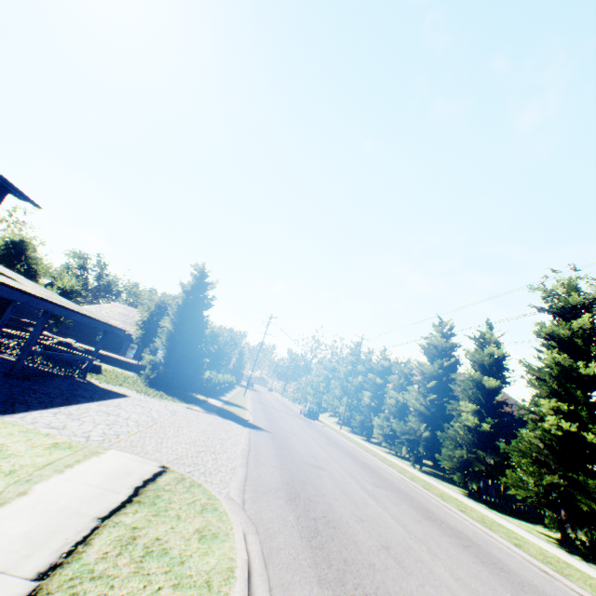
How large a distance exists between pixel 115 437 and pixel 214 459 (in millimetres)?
2753

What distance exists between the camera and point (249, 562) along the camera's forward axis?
4.50m

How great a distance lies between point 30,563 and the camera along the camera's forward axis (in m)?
3.09

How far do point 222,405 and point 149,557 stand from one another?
19170 millimetres

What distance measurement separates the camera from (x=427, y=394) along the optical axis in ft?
79.5

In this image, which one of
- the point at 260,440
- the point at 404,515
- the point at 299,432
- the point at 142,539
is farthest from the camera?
the point at 299,432

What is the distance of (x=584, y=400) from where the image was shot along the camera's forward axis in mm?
13414

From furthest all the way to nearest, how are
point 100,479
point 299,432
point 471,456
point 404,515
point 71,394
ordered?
point 299,432, point 471,456, point 71,394, point 404,515, point 100,479

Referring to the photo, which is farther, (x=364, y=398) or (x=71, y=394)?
(x=364, y=398)

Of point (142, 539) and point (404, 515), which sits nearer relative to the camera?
point (142, 539)

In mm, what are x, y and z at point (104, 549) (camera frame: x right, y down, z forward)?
(-2347, 3059, 3619)

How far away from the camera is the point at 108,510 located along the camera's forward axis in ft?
14.6

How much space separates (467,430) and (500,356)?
17.0 ft

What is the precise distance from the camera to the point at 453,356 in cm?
2427

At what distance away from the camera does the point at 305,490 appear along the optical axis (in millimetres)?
8680

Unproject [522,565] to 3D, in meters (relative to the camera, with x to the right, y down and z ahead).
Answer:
(6.25, 7.44, 8.28)

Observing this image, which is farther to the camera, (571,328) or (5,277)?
(571,328)

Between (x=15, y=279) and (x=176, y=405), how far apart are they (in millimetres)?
9252

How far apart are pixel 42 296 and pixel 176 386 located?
13.5 metres

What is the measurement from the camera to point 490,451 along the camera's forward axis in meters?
17.0

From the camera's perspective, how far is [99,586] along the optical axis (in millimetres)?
3082

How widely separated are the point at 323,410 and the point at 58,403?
1982 inches

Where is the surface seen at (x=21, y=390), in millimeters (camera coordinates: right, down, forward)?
(-8933, 2998, 9641)
